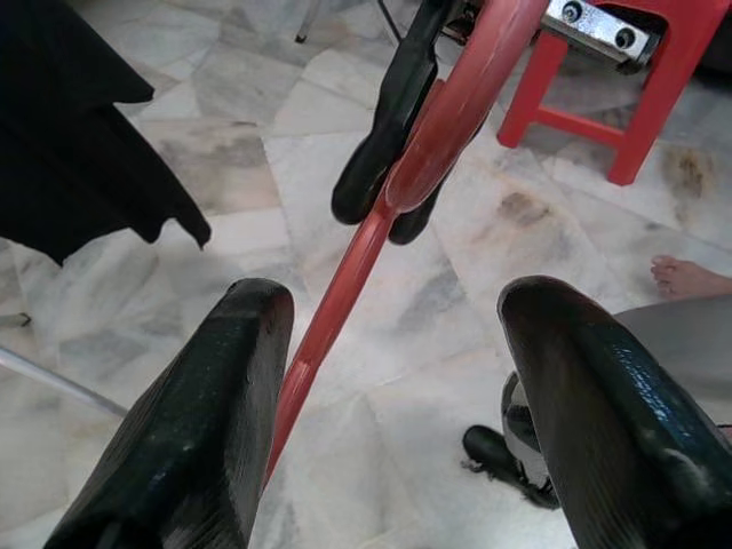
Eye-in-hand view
Between the surface at (718, 277) and the surface at (223, 103), which is nearer the lens?
Answer:
surface at (718, 277)
For my depth test, please say which of the red stool located at (667, 88) and the surface at (630, 110) is the farther object.
Answer:
surface at (630, 110)
Is the gap between the camera and the surface at (275, 200) smaller than 30 in?
Answer:
no
what depth is the surface at (496, 188) at
(in inches)
Answer:
41.1
Next, the distance between the red stool located at (667, 88) and the surface at (630, 110). (in inches)
Answer:
9.7
